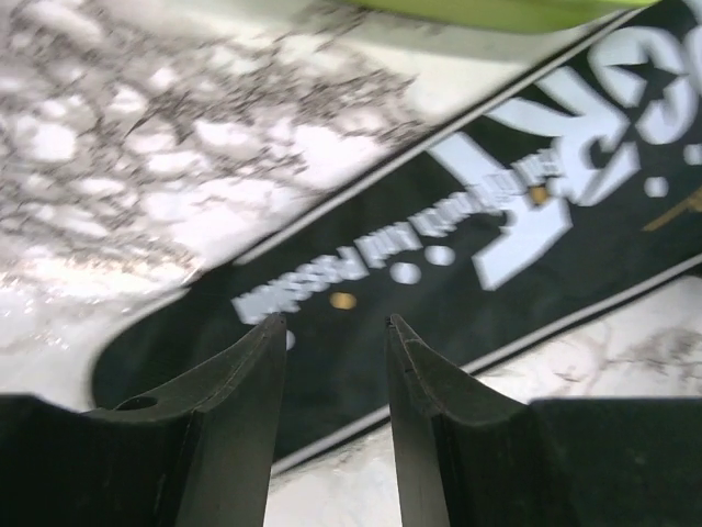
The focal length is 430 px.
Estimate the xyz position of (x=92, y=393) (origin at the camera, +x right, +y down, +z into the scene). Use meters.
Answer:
(-0.138, 0.066, 0.224)

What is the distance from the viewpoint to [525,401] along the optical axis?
322mm

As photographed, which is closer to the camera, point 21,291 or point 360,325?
point 21,291

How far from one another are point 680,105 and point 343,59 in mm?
334

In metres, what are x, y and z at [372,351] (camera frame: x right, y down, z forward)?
(0.012, 0.054, 0.279)

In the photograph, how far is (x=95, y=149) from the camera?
9.09 inches

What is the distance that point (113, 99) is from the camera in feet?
0.772

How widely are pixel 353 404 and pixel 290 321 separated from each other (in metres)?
0.068

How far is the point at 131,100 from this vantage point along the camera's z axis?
23.8cm

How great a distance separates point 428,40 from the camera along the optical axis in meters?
0.310

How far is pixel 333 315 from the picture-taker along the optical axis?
272 mm

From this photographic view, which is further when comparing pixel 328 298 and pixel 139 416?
pixel 328 298

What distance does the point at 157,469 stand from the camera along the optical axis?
53 mm

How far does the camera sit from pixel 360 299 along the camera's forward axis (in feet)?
0.914

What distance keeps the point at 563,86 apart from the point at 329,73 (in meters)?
0.205

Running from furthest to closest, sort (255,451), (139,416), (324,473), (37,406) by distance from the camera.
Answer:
1. (324,473)
2. (255,451)
3. (139,416)
4. (37,406)

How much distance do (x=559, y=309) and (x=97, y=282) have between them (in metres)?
0.321

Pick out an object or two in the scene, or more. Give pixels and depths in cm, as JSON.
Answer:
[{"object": "bag", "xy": [461, 286], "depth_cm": 30.8}]
